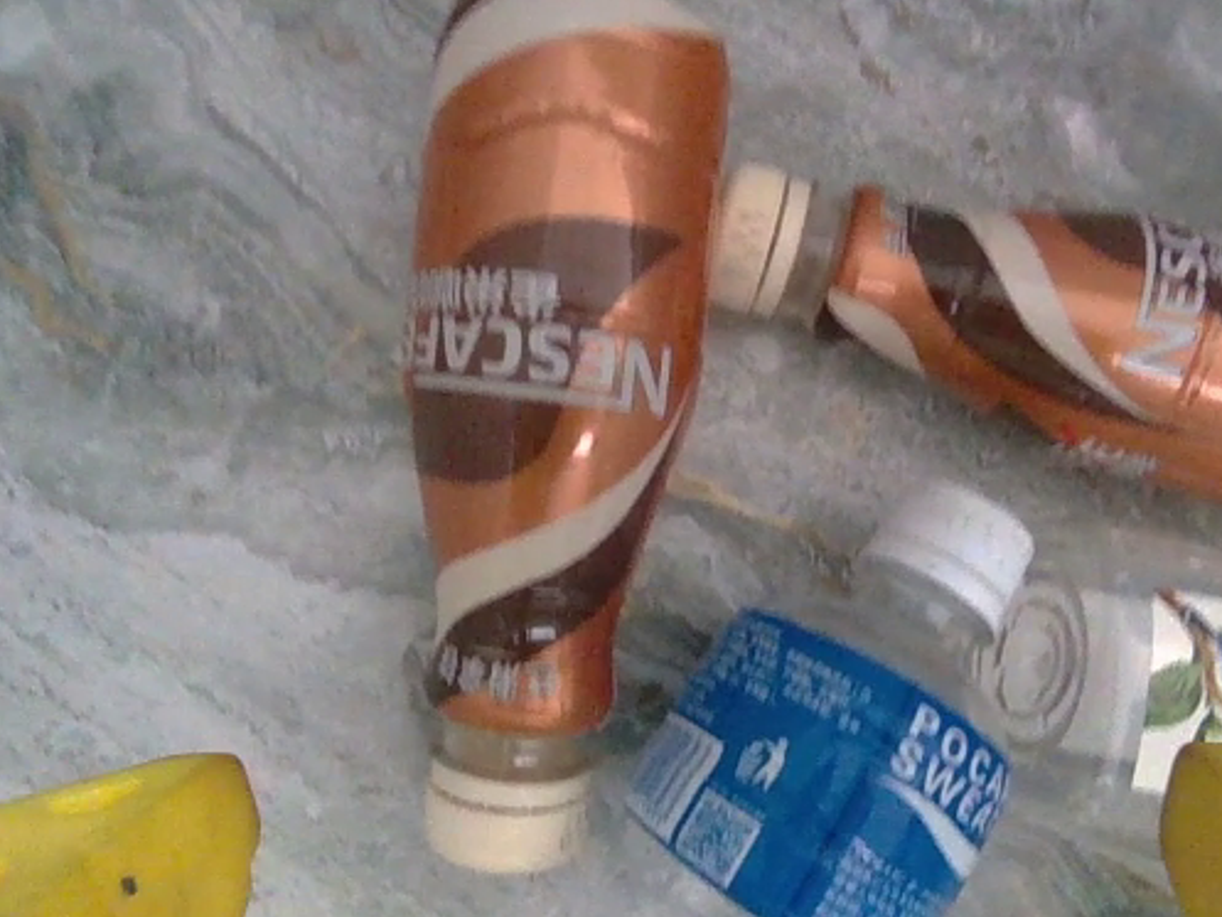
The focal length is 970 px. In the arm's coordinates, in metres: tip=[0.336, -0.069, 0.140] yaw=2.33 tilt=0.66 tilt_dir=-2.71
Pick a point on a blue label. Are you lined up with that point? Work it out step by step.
Blue label: pixel (817, 785)
Going straight down, the gripper lands at: (587, 713)
Offset right in the picture ≈ 0.037 m
Offset up in the picture ≈ -0.010 m
Picture right, in the arm's axes = (cos(yaw), sin(yaw)) = (cos(2.33), sin(2.33)) = (-0.688, 0.725)
Picture up, in the arm's axes = (-sin(yaw), cos(yaw)) = (-0.725, -0.688)
Move = offset right * picture right + offset up * picture up = 0.037 * (-0.688, 0.725) + (-0.010) * (-0.725, -0.688) = (-0.018, 0.034) m
New position = tip + move = (0.336, -0.069) + (-0.018, 0.034) = (0.318, -0.035) m
Distance to move = sqrt((-0.018)^2 + 0.034^2) = 0.038 m
Lined up (within 0.02 m)? 0.038 >= 0.02, so no
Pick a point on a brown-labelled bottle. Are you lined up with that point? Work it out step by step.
Brown-labelled bottle: pixel (571, 163)
Going straight down, the gripper lands at: (587, 713)
Offset right in the picture ≈ -0.007 m
Offset up in the picture ≈ 0.094 m
Picture right, in the arm's axes = (cos(yaw), sin(yaw)) = (cos(2.33), sin(2.33)) = (-0.688, 0.725)
Picture up, in the arm's axes = (-sin(yaw), cos(yaw)) = (-0.725, -0.688)
Move = offset right * picture right + offset up * picture up = -0.007 * (-0.688, 0.725) + 0.094 * (-0.725, -0.688) = (-0.063, -0.070) m
New position = tip + move = (0.336, -0.069) + (-0.063, -0.070) = (0.273, -0.139) m
Distance to move = sqrt((-0.063)^2 + (-0.070)^2) = 0.094 m
Lined up (within 0.02 m)? 0.094 >= 0.02, so no
